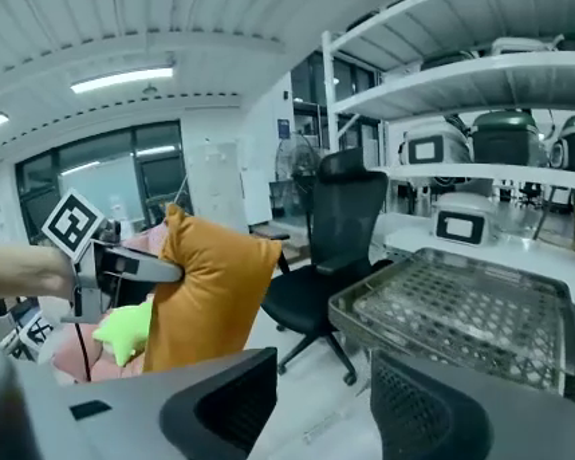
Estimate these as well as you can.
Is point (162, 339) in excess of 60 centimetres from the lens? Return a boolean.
false

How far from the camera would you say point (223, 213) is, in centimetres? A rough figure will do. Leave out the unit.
358

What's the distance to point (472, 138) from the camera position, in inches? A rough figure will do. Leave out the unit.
24

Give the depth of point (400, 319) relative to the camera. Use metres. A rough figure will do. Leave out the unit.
0.40

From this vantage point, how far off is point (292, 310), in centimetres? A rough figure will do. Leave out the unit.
83

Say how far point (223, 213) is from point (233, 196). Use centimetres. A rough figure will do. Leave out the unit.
35

